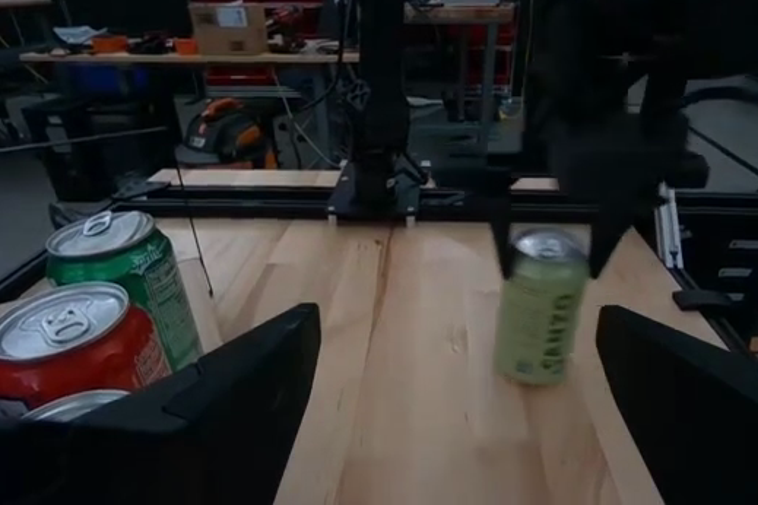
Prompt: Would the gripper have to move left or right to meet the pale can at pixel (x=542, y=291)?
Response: The pale can at pixel (x=542, y=291)? right.

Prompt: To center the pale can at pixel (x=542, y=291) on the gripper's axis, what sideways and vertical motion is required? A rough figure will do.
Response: Go 8 centimeters right and 10 centimeters down.

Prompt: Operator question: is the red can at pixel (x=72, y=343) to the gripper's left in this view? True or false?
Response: true

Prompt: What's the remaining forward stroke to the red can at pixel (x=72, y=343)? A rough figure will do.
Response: Something like 7 centimeters.

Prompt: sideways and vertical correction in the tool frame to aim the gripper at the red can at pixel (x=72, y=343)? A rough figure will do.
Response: Move 16 centimeters left and 5 centimeters down.

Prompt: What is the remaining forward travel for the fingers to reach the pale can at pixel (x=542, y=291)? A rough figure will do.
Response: 22 centimeters along the approach axis.

